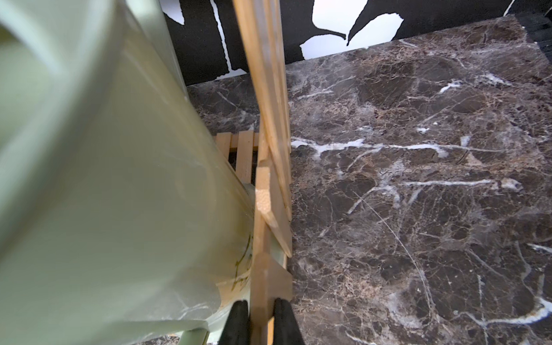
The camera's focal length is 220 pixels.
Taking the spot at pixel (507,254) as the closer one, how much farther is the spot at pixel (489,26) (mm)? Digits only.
111

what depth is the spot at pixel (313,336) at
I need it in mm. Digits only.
207

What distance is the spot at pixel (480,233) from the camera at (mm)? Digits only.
232

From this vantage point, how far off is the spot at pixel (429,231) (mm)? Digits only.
236

